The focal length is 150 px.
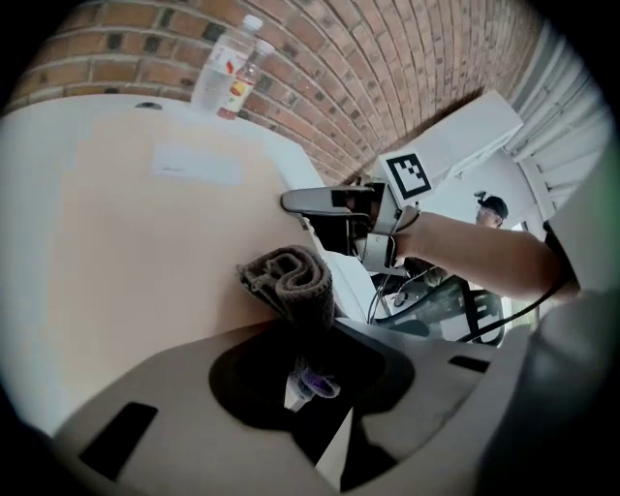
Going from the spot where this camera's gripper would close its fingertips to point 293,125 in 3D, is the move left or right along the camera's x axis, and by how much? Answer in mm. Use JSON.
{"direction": "left", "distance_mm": 63}

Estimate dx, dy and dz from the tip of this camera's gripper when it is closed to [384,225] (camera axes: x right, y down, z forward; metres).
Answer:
(0.077, -0.080, 0.044)

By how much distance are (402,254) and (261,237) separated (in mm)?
185

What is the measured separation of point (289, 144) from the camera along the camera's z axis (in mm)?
425

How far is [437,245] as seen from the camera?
0.16m

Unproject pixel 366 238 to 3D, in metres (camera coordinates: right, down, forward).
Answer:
(0.074, -0.013, 0.180)

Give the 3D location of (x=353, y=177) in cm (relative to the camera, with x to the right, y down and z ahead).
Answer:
(32.4, -51.9, 98.5)

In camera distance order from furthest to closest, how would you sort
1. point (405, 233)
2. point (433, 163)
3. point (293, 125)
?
point (433, 163), point (293, 125), point (405, 233)

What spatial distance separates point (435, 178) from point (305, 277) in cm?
136.0

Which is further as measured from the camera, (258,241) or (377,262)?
(377,262)

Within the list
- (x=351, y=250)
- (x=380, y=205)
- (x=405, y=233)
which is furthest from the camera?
(x=351, y=250)

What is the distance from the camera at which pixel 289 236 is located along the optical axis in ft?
0.53

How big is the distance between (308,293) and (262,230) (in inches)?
3.57

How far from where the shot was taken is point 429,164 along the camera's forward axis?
0.61m

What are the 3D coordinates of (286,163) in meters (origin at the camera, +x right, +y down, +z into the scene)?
(-0.060, -0.230, 0.358)

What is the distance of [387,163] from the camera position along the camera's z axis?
141mm

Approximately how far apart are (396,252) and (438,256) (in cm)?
6.2

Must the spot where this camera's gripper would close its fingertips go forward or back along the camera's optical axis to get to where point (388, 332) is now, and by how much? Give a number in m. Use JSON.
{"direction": "back", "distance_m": 0.044}

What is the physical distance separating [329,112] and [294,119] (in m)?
0.14

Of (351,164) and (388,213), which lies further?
(351,164)

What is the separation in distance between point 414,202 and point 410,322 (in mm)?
645

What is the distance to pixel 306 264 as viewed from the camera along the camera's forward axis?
89mm

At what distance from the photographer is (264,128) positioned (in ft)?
1.20

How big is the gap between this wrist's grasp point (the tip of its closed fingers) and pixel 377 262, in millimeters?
114

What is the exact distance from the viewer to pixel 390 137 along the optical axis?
660 millimetres

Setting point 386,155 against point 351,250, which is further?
point 351,250

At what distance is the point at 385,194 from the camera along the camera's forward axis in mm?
143
